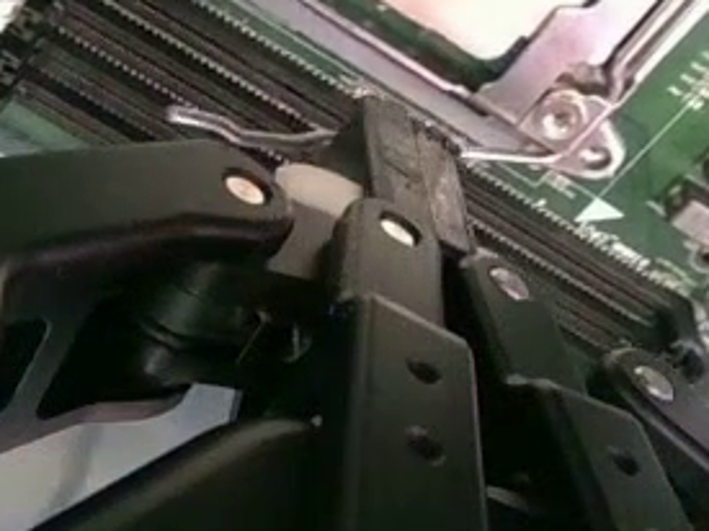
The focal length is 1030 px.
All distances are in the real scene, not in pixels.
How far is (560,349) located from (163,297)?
1.84 inches

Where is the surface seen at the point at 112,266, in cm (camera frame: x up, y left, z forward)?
(0.0, 2.3, 9.8)

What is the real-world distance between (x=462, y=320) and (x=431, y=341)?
0.074ft

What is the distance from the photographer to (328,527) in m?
0.07

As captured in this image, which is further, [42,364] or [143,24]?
[143,24]

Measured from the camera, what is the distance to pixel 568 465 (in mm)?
96

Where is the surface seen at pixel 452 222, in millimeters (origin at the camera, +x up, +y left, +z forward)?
(6, -13, 139)

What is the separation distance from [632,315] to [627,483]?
12.0cm

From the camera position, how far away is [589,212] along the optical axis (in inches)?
7.87

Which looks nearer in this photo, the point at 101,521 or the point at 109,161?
the point at 101,521

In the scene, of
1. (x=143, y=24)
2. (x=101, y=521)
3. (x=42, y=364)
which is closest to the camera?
(x=101, y=521)

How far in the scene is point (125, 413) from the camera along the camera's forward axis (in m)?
0.12

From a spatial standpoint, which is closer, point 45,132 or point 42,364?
point 42,364

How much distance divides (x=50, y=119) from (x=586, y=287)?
11.2cm

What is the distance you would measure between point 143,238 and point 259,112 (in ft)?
0.31

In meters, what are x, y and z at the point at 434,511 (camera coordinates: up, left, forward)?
(-0.019, -0.006, 0.079)

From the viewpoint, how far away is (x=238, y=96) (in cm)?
19.0

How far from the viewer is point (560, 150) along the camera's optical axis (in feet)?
0.61

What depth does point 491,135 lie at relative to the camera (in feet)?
0.62

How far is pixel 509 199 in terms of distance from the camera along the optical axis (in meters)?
0.20

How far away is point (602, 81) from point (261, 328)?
0.09 metres

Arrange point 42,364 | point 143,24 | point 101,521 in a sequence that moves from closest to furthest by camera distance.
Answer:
point 101,521
point 42,364
point 143,24

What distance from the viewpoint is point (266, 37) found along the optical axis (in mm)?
186
